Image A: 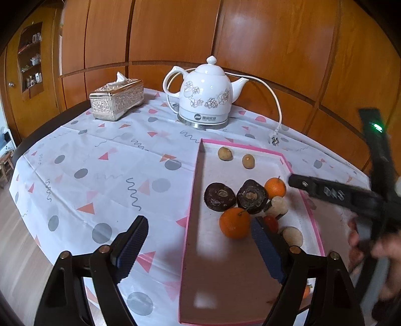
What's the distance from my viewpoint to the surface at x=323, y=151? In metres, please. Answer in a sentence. I'd estimate 0.435 m.
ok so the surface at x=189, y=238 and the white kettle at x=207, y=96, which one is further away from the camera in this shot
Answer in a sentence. The white kettle at x=207, y=96 is further away.
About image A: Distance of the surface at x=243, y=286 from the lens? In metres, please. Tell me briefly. Around 0.138 m.
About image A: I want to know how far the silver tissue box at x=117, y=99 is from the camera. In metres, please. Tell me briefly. About 0.364 m from the camera.
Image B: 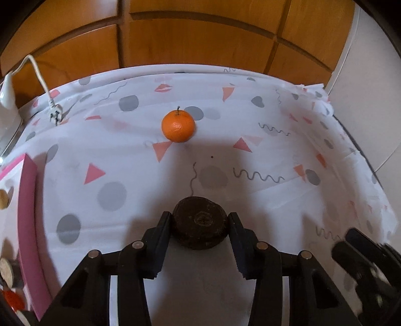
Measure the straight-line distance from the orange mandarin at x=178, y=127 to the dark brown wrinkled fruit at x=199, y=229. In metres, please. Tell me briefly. ~0.111 m
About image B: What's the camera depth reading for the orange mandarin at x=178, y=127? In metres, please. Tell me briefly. Roughly 0.162 m from the viewpoint.
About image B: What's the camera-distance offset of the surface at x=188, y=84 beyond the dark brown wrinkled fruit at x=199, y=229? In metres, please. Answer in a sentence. The surface at x=188, y=84 is farther by 0.167 m.
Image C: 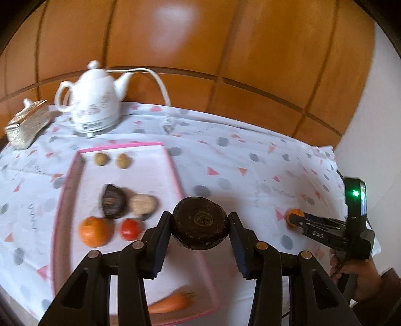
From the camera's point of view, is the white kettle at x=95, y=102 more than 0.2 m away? Yes
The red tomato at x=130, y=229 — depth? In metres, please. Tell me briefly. About 0.168 m.
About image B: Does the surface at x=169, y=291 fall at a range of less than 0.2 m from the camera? Yes
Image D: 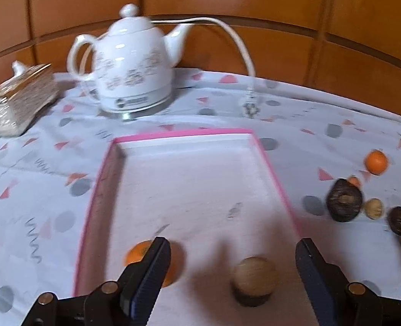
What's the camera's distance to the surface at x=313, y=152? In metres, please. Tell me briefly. Estimated at 0.322 m.
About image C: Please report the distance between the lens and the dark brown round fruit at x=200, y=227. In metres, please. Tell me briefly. Roughly 0.102 m.
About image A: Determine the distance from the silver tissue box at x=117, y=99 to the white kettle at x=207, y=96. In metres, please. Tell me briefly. approx 0.264 m
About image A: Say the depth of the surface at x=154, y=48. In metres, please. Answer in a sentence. The surface at x=154, y=48 sits about 0.428 m away.
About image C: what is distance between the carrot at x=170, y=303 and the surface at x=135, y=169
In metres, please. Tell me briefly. About 0.230 m apart.
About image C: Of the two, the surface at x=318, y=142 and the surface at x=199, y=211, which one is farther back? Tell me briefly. Looks like the surface at x=318, y=142.
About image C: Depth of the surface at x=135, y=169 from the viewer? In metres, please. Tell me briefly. Maybe 0.272 m.
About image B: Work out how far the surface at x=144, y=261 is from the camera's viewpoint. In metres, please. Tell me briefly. About 0.067 m from the camera.
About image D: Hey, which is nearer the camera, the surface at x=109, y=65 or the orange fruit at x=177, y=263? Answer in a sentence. It looks like the orange fruit at x=177, y=263 is nearer.
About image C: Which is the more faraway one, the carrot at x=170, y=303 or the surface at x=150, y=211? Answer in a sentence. The more distant is the surface at x=150, y=211.
